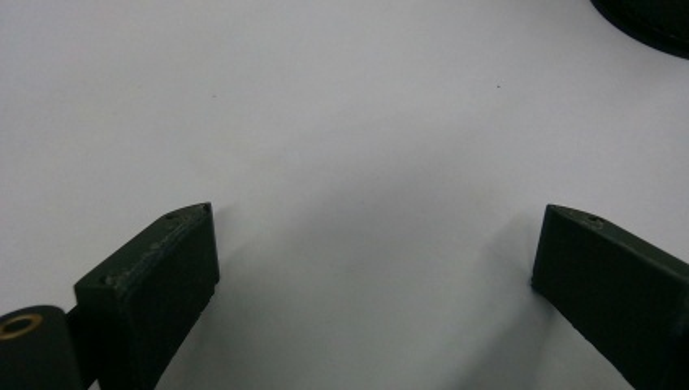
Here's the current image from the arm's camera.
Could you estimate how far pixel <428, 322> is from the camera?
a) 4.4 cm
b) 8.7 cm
b
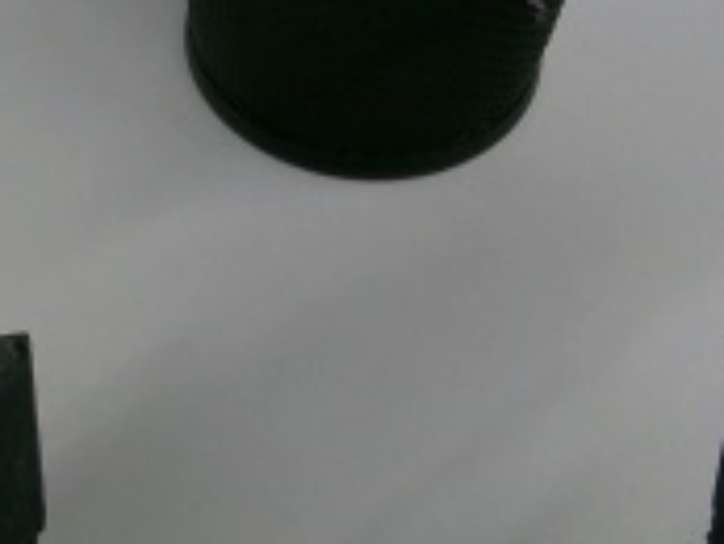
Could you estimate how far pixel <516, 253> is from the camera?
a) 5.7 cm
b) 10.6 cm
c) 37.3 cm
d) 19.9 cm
d
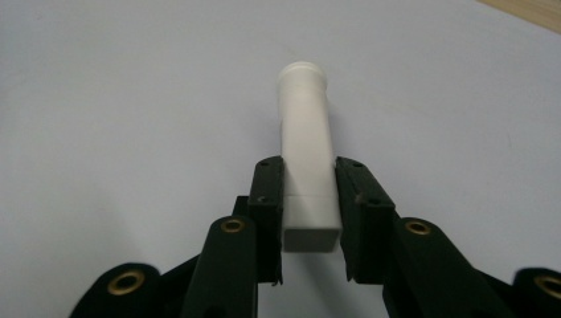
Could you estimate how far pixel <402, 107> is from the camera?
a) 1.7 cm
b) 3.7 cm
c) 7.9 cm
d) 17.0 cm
d
